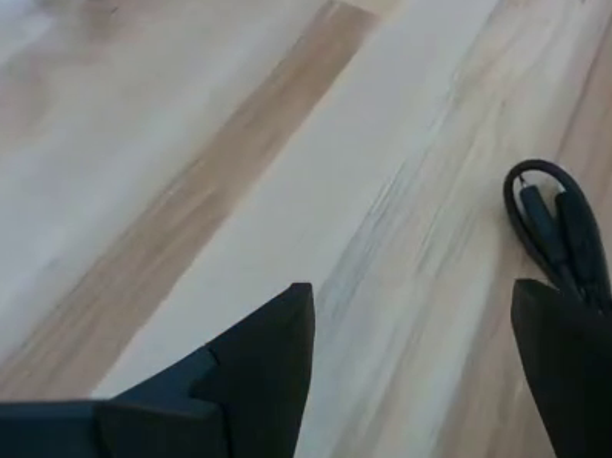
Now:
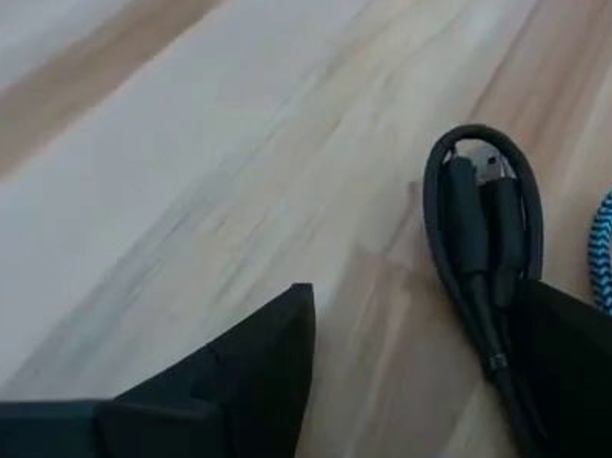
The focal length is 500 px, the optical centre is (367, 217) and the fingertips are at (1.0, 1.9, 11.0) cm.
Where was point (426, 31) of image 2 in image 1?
[522, 66]
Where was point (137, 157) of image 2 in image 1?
[336, 172]
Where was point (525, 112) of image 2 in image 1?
[606, 127]
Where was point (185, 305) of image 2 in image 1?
[396, 279]
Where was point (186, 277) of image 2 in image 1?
[393, 259]
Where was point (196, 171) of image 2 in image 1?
[380, 182]
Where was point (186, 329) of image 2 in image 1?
[403, 296]
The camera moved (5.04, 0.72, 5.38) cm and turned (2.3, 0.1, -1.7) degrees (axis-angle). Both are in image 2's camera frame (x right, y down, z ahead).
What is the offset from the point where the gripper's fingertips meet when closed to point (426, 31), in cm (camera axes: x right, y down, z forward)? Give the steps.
In image 1: (522, 66)
Lens distortion: small
Without the rotation = (522, 66) rotated by (-2.3, -0.1, 1.7) degrees = (523, 92)
Shift in x = 523 − 426 = 97 px
Pixels from centre = 523 − 367 = 156 px
Depth = (focal length × move right − pixels from centre × move ahead) / shift = (500 × 5.04 − 156 × 5.38) / 97 = (2520 − 839.28) / 97 = 1680.72 / 97 = 17.3 cm
Right of the camera = (x − centre x) × depth / focal length = (426 − 367) × 17.3 / 500 = 2.0 cm
Down from the camera = (y − centre y) × depth / focal length = (31 − 217) × 17.3 / 500 = -6.4 cm
Offset = (right, down, depth) − fingertips = (2.0, -6.4, 17.3) − (1.0, 1.9, 11.0) = (1.0, -8.3, 6.3) cm
Between the fingers? no
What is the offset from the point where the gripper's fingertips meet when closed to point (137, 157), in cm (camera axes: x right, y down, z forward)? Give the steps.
In image 1: (336, 172)
Lens distortion: small
Without the rotation = (336, 172) rotated by (-2.3, -0.1, 1.7) degrees = (336, 191)
Shift in x = 336 − 137 = 199 px
Pixels from centre = 336 − 367 = -31 px
Depth = (focal length × move right − pixels from centre × move ahead) / shift = (500 × 5.04 − (-31) × 5.38) / 199 = (2520 − (-166.78)) / 199 = 2686.78 / 199 = 13.5 cm
Right of the camera = (x − centre x) × depth / focal length = (137 − 367) × 13.5 / 500 = -6.2 cm
Down from the camera = (y − centre y) × depth / focal length = (157 − 217) × 13.5 / 500 = -1.6 cm
Offset = (right, down, depth) − fingertips = (-6.2, -1.6, 13.5) − (1.0, 1.9, 11.0) = (-7.2, -3.5, 2.5) cm
Between the fingers? no
